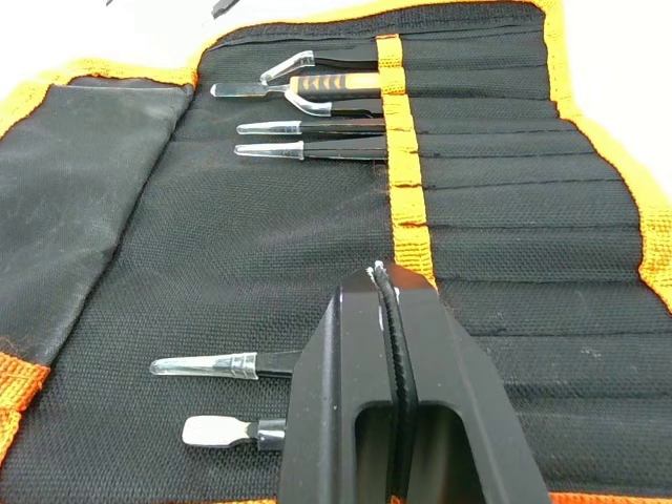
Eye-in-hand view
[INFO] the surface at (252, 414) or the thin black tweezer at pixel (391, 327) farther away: the surface at (252, 414)
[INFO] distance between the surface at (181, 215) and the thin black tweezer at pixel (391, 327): 8.7 centimeters
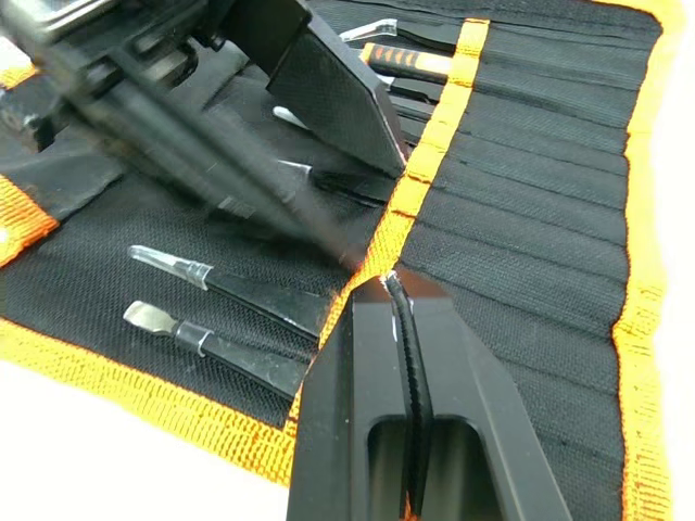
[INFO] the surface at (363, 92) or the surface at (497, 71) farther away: the surface at (497, 71)
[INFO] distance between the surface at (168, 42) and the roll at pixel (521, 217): 10.9 centimeters
